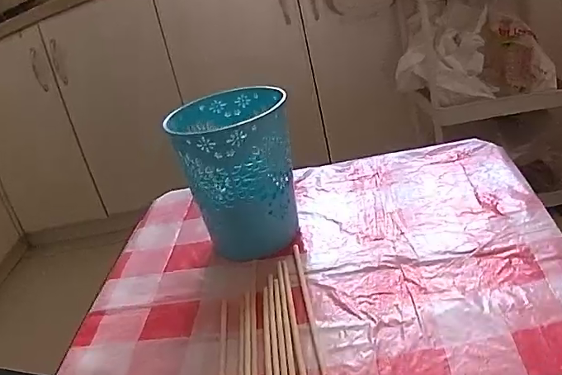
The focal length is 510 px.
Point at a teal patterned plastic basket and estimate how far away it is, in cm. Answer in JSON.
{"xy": [229, 137], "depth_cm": 45.5}
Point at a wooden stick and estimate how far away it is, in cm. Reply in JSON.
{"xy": [302, 279], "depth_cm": 49.4}
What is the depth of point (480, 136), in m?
1.17
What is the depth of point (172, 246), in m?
0.59
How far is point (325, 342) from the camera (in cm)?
42.1
